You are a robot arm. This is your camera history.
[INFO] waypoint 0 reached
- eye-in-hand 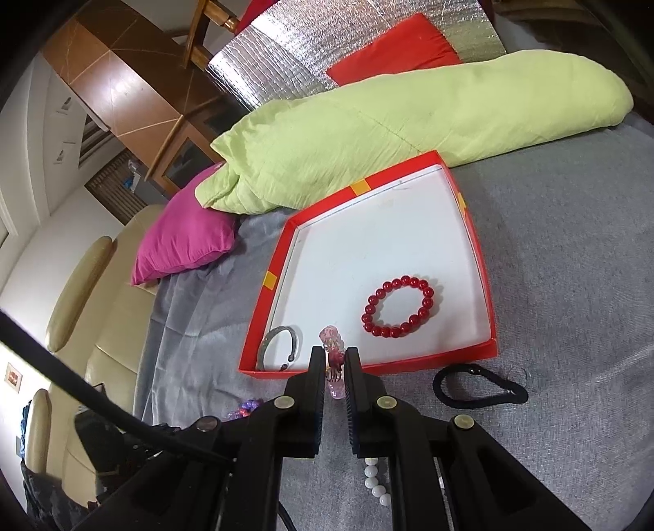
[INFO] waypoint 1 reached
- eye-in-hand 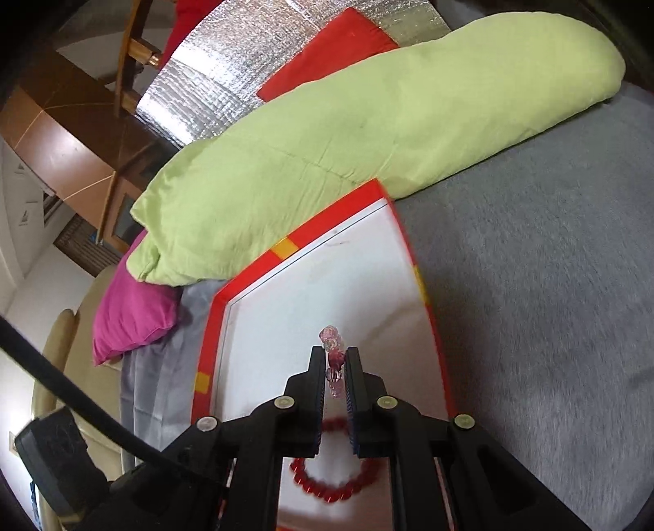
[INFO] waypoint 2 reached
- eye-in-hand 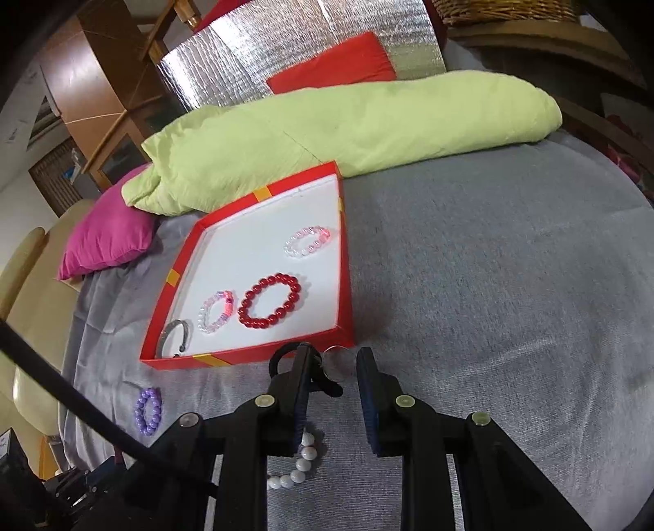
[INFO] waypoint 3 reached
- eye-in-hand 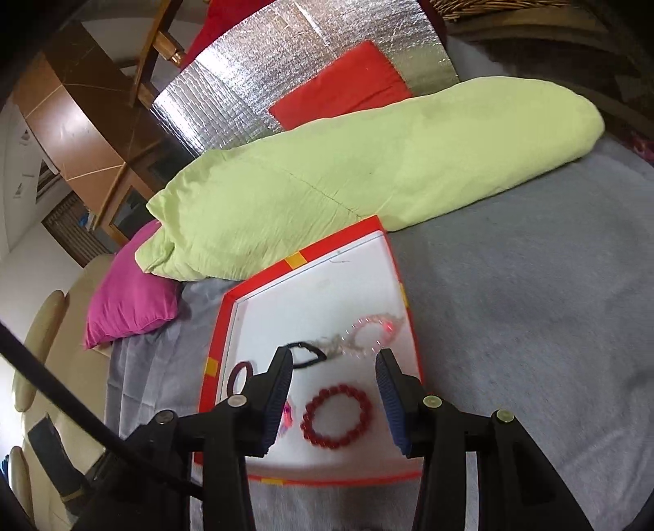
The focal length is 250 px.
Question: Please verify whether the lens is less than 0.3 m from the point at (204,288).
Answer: no

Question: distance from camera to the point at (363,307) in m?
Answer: 0.248 m

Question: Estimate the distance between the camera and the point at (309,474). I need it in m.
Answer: 0.172 m

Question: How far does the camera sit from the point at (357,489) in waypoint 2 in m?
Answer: 0.116 m

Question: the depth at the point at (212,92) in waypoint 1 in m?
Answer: 0.562 m

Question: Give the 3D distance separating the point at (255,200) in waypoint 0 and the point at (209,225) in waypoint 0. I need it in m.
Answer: 0.155 m

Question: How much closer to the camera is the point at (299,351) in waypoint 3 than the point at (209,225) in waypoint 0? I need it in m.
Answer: 0.264 m

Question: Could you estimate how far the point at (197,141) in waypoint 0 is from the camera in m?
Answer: 0.727 m

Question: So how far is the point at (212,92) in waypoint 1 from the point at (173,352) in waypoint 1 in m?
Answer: 0.790 m

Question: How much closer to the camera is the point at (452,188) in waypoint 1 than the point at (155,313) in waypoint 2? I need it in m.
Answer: 0.093 m

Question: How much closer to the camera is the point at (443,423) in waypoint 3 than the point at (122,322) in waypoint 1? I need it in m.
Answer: 0.374 m

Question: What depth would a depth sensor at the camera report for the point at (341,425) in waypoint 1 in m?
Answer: 0.136 m

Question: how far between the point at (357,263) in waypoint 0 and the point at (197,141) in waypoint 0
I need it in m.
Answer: 0.868 m

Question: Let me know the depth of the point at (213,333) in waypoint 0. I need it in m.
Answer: 0.416 m

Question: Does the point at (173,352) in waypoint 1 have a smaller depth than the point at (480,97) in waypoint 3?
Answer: no

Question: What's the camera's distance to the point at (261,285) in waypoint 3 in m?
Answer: 0.366 m

